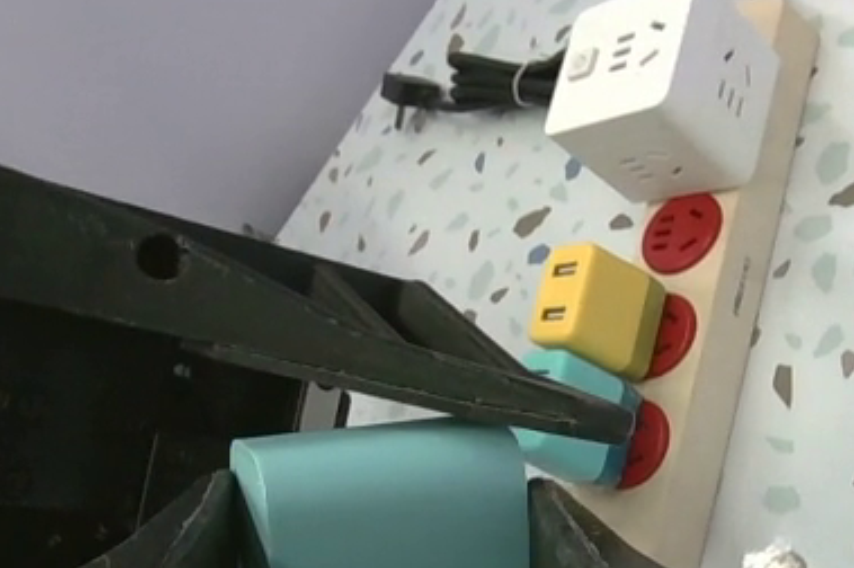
Operator: Which side should I shove the yellow plug seen at (595,307) from, right or left, so it slides out of the frame across the closer side edge?
A. left
B. right
Robot: A. left
Operator: Looking through the wrist camera, on which side of the gripper would you not find the beige power strip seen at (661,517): left or right?
A. right
B. left
Robot: B. left
